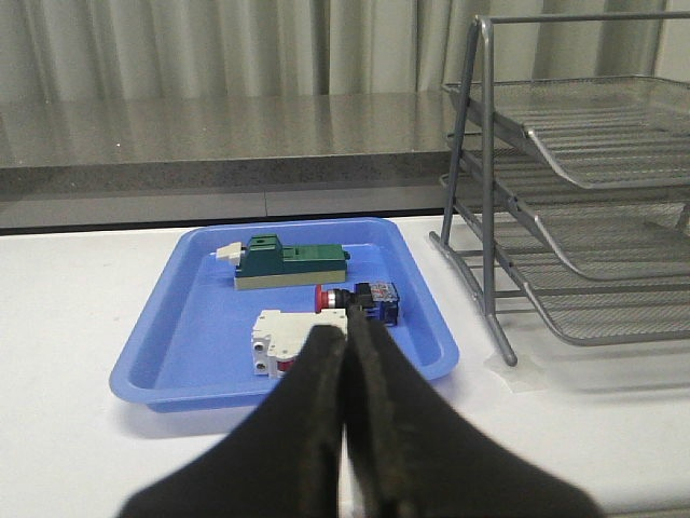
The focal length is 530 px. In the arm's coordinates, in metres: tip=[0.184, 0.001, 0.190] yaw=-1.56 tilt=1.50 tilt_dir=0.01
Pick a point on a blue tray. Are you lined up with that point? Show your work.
Blue tray: at (185, 358)
Spot straight below the gripper: below the picture
Offset right in the picture ~ -0.131 m
Offset up in the picture ~ 0.275 m
Picture right, in the arm's axes = (cos(yaw), sin(yaw)) = (cos(-1.56), sin(-1.56)) = (0.011, -1.000)
Picture up, in the arm's axes = (-sin(yaw), cos(yaw)) = (1.000, 0.011)
Move = offset right * picture right + offset up * picture up = -0.131 * (0.011, -1.000) + 0.275 * (1.000, 0.011) = (0.274, 0.134) m
Goal = tip + move = (0.184, 0.001) + (0.274, 0.134) = (0.458, 0.135) m
Distance to move = sqrt(0.274**2 + 0.134**2) = 0.305 m
Lined up (within 0.02 m)? 0.305 >= 0.02, so no
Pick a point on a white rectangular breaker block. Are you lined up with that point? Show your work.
White rectangular breaker block: at (278, 334)
Spot straight below the gripper: below the picture
Offset right in the picture ~ -0.050 m
Offset up in the picture ~ 0.256 m
Picture right, in the arm's axes = (cos(yaw), sin(yaw)) = (cos(-1.56), sin(-1.56)) = (0.011, -1.000)
Picture up, in the arm's axes = (-sin(yaw), cos(yaw)) = (1.000, 0.011)
Move = offset right * picture right + offset up * picture up = -0.050 * (0.011, -1.000) + 0.256 * (1.000, 0.011) = (0.255, 0.053) m
Goal = tip + move = (0.184, 0.001) + (0.255, 0.053) = (0.439, 0.054) m
Distance to move = sqrt(0.255**2 + 0.053**2) = 0.260 m
Lined up (within 0.02 m)? 0.260 >= 0.02, so no
